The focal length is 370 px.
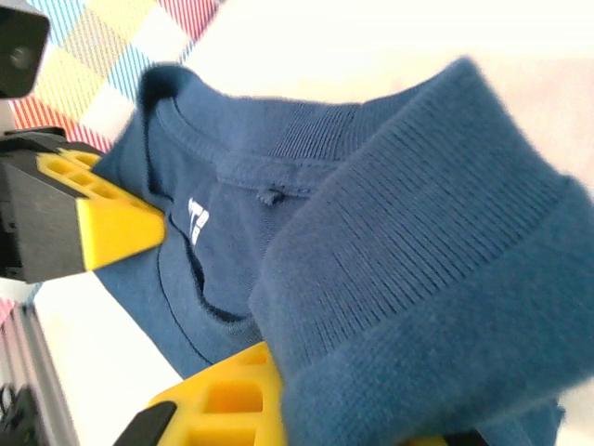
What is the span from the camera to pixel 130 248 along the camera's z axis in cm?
16.9

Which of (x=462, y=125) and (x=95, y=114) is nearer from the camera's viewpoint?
(x=462, y=125)

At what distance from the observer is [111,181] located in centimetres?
17.9

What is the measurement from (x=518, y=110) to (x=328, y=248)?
0.274m

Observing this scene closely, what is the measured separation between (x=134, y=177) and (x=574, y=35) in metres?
0.323

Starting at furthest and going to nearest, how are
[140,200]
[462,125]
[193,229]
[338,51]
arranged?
[338,51] > [140,200] > [193,229] > [462,125]

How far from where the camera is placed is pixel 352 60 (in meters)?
0.400

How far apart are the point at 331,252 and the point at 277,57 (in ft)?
1.569

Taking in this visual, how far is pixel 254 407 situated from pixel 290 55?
1.562ft

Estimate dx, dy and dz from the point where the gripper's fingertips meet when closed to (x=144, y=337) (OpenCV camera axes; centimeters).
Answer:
(-17.2, 9.5, 32.5)

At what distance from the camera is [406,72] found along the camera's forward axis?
1.144 feet

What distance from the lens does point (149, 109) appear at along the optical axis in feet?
0.551

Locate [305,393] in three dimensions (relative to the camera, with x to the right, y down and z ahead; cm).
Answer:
(0.2, 2.8, 6.0)

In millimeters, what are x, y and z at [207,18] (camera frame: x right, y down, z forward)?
(-172, -416, 731)

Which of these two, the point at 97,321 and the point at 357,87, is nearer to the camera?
the point at 357,87

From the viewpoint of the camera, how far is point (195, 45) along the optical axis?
0.666 m

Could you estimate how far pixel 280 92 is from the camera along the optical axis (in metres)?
0.453

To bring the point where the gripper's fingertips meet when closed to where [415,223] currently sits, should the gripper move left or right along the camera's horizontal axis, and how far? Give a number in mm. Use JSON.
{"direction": "right", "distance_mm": 20}

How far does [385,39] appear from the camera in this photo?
0.383 meters

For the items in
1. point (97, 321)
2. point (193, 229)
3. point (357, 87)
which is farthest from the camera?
point (97, 321)

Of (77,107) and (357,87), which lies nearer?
(357,87)

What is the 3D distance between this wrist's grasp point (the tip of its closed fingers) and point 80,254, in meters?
0.120

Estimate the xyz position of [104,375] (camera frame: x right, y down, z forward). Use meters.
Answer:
(-0.226, 0.182, 0.434)

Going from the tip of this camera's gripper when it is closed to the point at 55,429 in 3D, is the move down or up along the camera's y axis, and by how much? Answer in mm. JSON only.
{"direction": "down", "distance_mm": 215}

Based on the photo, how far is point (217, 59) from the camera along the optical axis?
0.589 metres

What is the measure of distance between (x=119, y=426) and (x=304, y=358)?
0.417 meters
